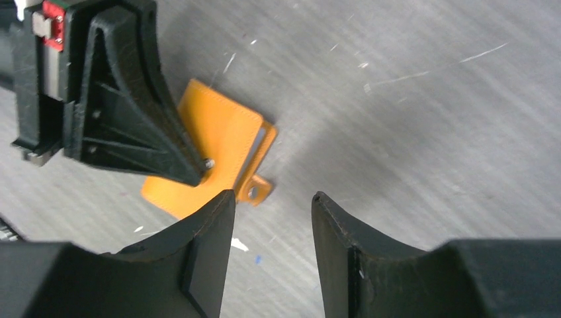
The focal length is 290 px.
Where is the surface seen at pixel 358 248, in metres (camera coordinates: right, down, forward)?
(0.021, 0.022, 0.074)

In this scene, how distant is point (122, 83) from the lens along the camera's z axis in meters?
0.145

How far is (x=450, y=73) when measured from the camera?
0.204 m

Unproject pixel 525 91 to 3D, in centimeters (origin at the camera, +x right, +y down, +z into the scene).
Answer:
(17.3, -5.0, 19.7)

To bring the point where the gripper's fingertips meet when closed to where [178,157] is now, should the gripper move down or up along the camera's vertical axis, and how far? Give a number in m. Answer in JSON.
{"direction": "up", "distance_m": 0.022}

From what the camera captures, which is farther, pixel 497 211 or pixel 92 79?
pixel 497 211

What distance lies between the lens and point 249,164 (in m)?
0.225

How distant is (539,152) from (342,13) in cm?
17.2

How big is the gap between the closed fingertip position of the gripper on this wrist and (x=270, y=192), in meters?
0.088

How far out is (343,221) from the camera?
99 mm

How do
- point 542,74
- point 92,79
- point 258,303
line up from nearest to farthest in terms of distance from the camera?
point 92,79, point 542,74, point 258,303

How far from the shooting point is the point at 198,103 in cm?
21.4

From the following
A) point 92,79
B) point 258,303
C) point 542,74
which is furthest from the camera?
point 258,303

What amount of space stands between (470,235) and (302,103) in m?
0.163

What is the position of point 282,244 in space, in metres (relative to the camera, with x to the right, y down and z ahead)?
(0.005, 0.069, 0.242)

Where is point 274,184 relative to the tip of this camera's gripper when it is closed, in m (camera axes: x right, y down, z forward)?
(0.001, 0.000, 0.087)

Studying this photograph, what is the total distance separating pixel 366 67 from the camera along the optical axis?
8.38 inches

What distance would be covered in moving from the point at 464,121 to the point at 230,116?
170 mm

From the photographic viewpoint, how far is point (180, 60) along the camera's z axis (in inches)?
9.30

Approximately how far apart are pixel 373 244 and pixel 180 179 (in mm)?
161

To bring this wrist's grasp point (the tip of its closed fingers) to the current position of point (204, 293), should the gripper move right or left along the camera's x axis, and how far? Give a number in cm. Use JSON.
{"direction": "left", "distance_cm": 1.9}

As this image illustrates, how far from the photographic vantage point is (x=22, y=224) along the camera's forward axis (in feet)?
0.936

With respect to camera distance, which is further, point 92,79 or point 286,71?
point 286,71

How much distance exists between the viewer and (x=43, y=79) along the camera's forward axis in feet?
0.451

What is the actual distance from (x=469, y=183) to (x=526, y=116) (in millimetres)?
59

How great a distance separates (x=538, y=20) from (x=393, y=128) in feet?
0.375

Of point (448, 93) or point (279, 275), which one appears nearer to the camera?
point (448, 93)
